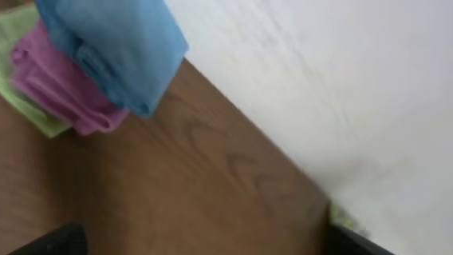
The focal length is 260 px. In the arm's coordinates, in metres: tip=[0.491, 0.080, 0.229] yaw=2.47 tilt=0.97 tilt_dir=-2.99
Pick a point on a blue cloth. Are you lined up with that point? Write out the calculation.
Blue cloth: at (119, 36)
Where the gripper would land if lowered vertically: (33, 208)
Error right in the picture ≈ 0.029 m
Error up in the picture ≈ 0.161 m
Picture right, in the arm's axes = (cos(yaw), sin(yaw)) = (cos(2.47), sin(2.47)) = (-0.783, 0.622)
Picture up, in the arm's axes = (-sin(yaw), cos(yaw)) = (-0.622, -0.783)
Move = error right × picture right + error up × picture up = 0.029 × (-0.783, 0.622) + 0.161 × (-0.622, -0.783) = (-0.123, -0.108) m
New position = tip + move = (0.491, 0.080) + (-0.123, -0.108) = (0.368, -0.028) m
Distance to move = √((-0.123)² + (-0.108)²) = 0.164 m
Lined up (within 0.02 m)? 0.164 ≥ 0.02, so no
